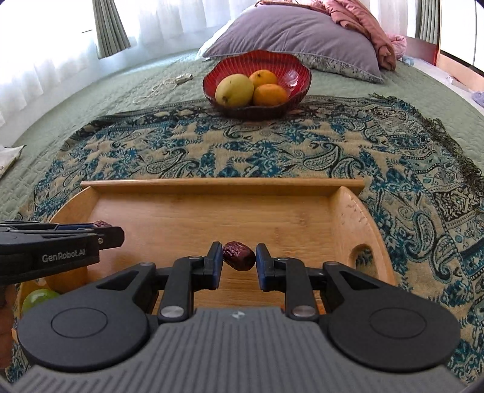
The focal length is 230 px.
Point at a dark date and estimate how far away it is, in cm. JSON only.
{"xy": [239, 257], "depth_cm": 13.2}
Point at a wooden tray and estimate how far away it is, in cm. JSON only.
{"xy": [315, 221], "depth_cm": 21.1}
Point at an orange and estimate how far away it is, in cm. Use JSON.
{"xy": [266, 94], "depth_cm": 38.4}
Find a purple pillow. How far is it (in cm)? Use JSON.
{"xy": [305, 33], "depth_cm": 59.3}
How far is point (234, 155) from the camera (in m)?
0.313
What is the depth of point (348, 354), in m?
0.038
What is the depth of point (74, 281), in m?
0.160
